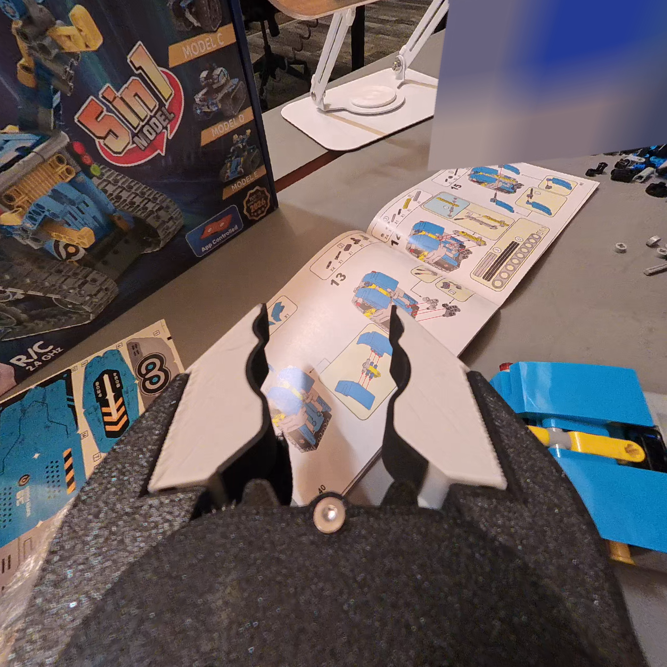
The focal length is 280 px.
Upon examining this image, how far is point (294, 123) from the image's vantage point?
0.375 meters

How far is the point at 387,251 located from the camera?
0.218 meters

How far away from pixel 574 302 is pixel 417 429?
0.664ft

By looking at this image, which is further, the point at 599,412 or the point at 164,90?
the point at 164,90

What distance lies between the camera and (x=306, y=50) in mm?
2453

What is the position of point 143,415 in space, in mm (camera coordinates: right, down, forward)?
(-51, 22, 76)

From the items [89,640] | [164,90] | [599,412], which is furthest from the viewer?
[164,90]

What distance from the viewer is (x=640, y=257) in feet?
0.707

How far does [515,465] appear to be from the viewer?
0.210ft

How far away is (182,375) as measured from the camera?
0.294 feet

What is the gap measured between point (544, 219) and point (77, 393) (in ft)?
1.276

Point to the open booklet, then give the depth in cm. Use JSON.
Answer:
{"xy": [426, 274], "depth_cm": 20.4}

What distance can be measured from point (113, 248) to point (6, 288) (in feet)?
0.193

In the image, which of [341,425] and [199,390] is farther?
[341,425]

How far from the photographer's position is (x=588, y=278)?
210 millimetres

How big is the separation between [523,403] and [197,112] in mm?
251

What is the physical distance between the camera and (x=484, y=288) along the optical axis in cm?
20.6

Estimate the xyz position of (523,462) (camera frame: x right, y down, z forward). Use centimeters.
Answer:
(4.4, 3.0, 6.5)
